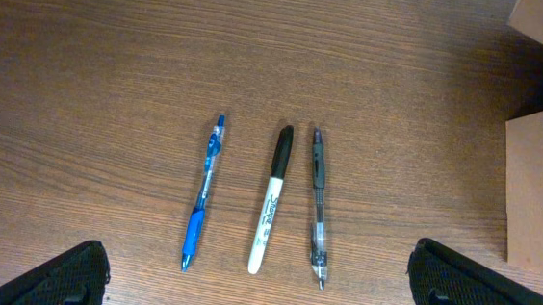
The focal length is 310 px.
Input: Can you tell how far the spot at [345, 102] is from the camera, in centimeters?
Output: About 30.5cm from the camera.
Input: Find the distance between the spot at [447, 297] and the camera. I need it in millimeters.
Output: The depth is 80mm.
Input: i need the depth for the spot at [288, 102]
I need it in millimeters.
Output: The spot at [288, 102] sits about 303mm away.
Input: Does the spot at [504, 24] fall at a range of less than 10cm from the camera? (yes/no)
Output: no
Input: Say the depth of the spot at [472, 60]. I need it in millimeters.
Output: The camera is 314mm from the spot at [472, 60].
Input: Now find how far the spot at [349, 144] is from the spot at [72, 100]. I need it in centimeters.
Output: Straight line: 27.2cm.
